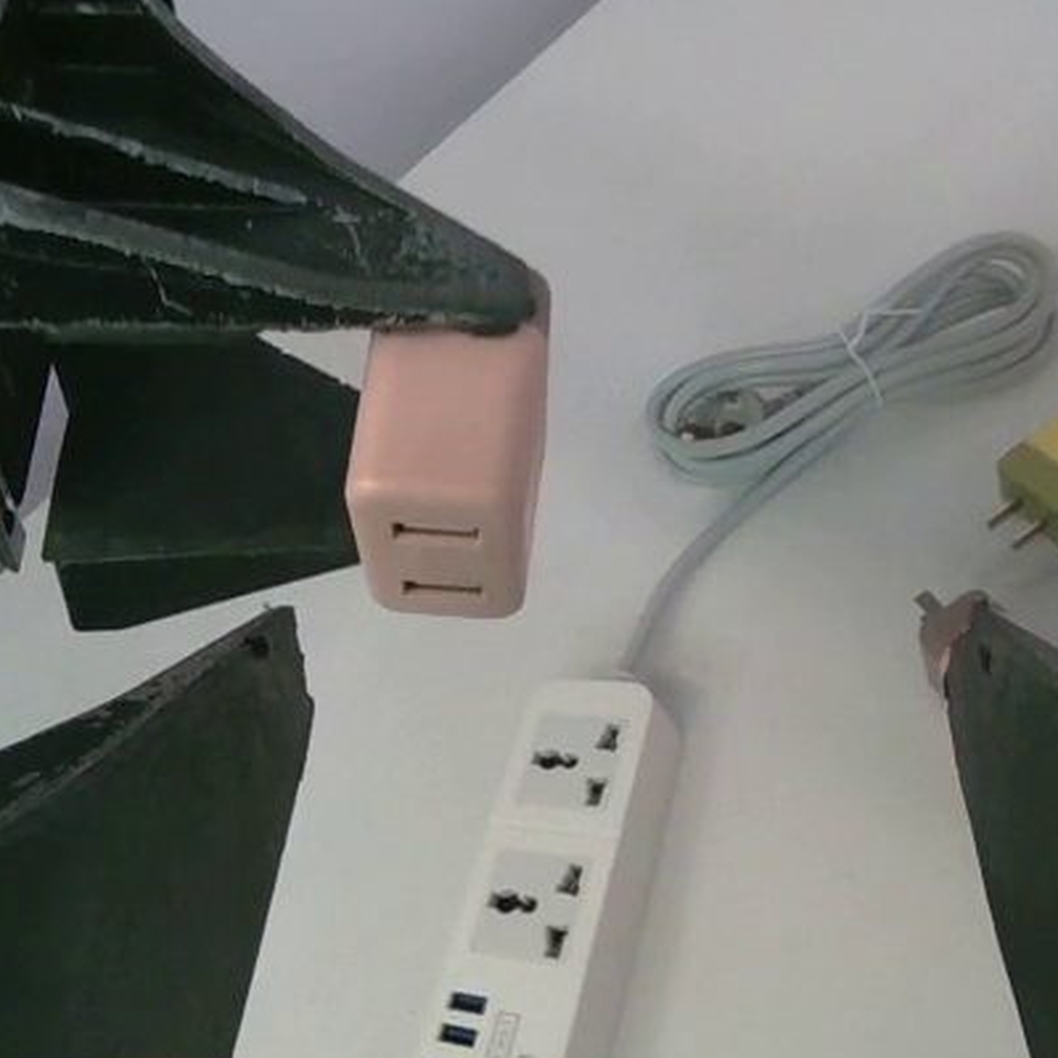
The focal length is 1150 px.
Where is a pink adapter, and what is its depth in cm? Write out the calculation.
Position in the image: (448, 435)
Edge pixels: (437, 615), (452, 332)
Span in pixels = √((452 - 437)² + (615 - 332)²) = 283 px
Physical span ≈ 4.4 cm
Distance from the camera = focal length × physical span / span in pixels = 1150 × 4.4 / 283 = 17.9 cm
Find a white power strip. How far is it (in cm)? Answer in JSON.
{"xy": [519, 1024], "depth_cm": 33.5}
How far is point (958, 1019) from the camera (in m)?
0.33
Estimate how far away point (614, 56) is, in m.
0.73
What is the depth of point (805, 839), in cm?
37.3
